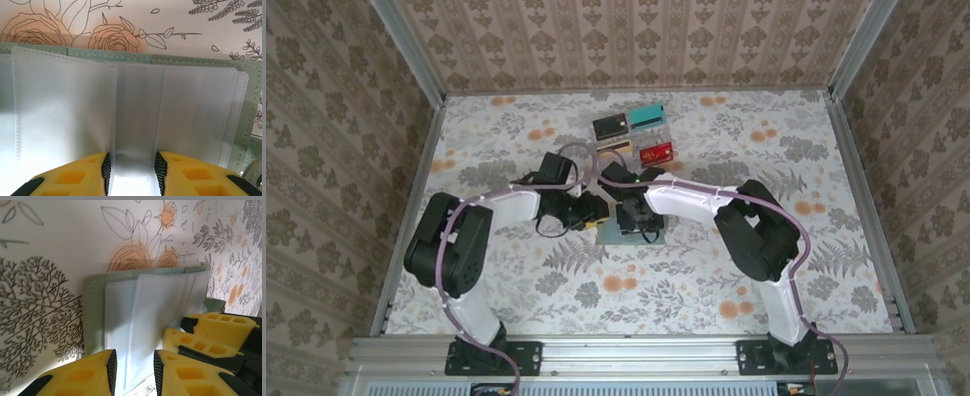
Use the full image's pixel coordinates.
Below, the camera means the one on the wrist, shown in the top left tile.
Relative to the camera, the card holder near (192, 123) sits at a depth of 8.4cm.
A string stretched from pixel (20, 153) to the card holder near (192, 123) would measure 9.7cm.
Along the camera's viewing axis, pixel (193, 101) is 8.1cm out.
